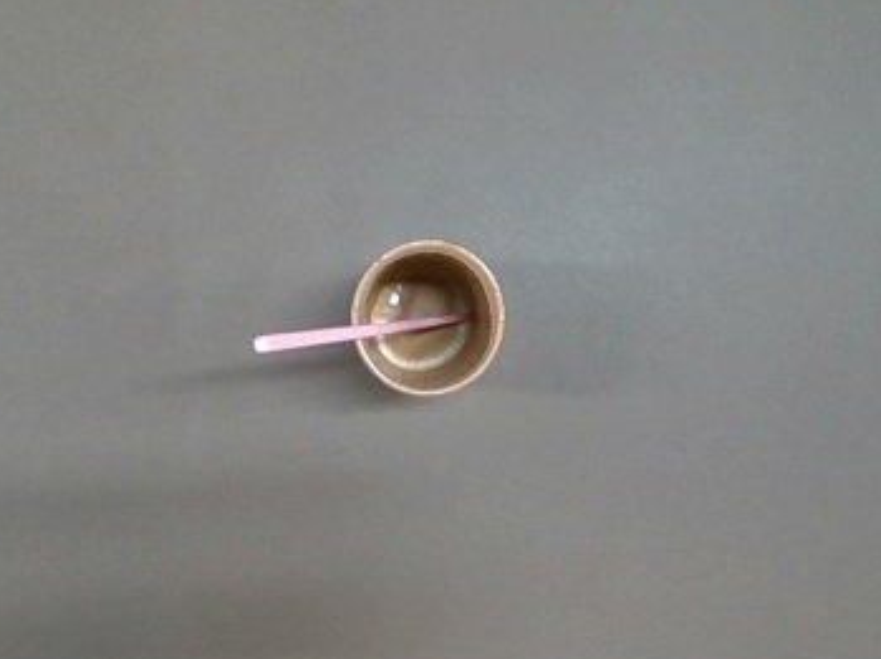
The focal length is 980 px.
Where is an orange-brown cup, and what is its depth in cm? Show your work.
Location: (430, 276)
Opposite edges: (427, 241), (427, 395)
Apparent size = 395 - 241 = 154 px
Real size ≈ 9.1 cm
Distance from the camera = focal length × real size / apparent size = 980 × 9.1 / 154 = 57.9 cm
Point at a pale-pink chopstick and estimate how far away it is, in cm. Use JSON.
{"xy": [271, 342], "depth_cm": 61.8}
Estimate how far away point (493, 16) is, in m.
0.601
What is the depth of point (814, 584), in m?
0.657
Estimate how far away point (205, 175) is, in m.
0.615
